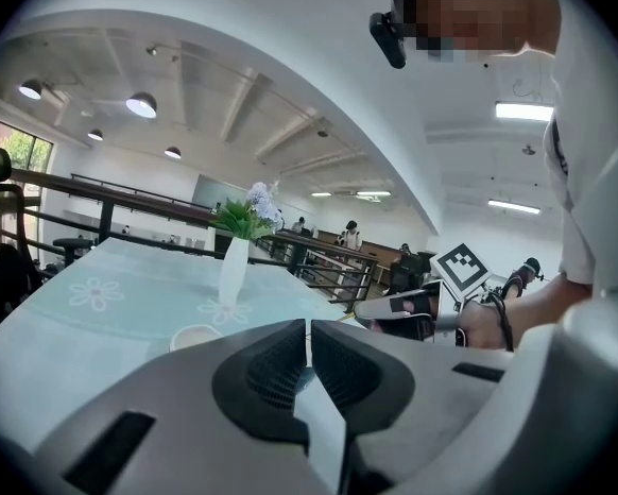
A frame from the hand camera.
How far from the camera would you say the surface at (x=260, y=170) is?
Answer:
18.4 feet
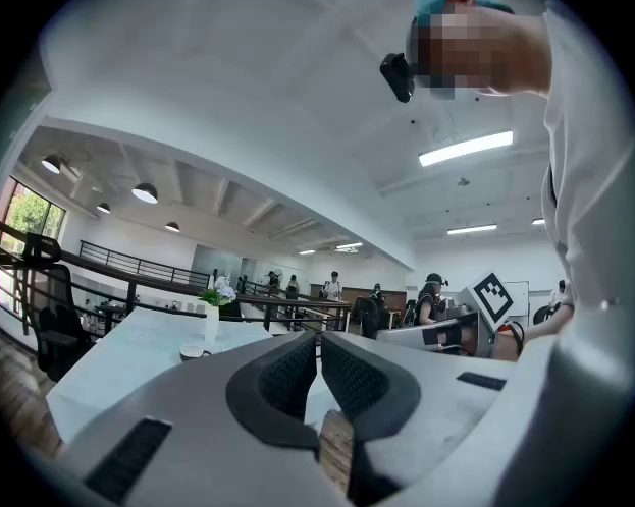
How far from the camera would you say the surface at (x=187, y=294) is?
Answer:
3.4 feet
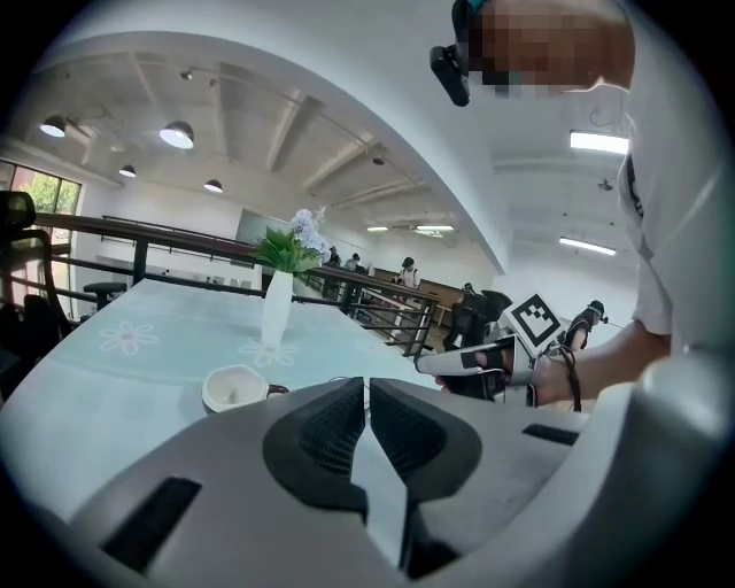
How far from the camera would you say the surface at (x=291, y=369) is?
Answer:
1.3 feet
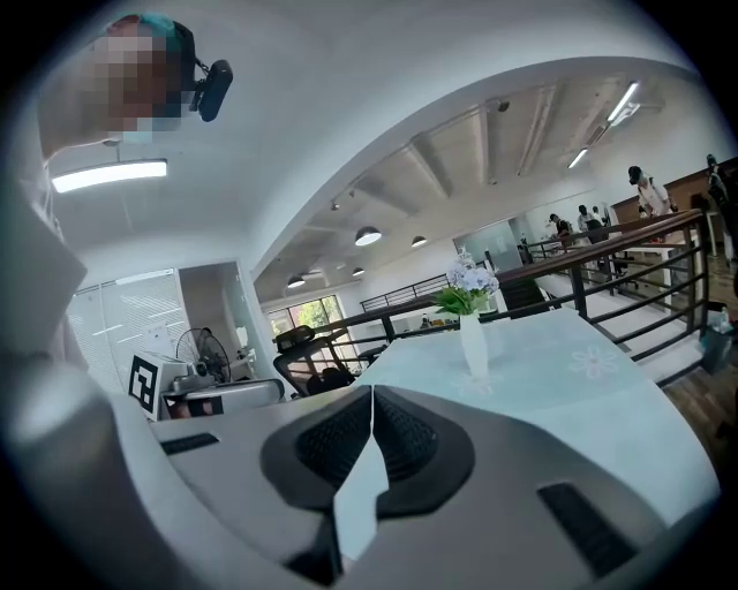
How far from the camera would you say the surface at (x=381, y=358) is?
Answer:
3.1 feet
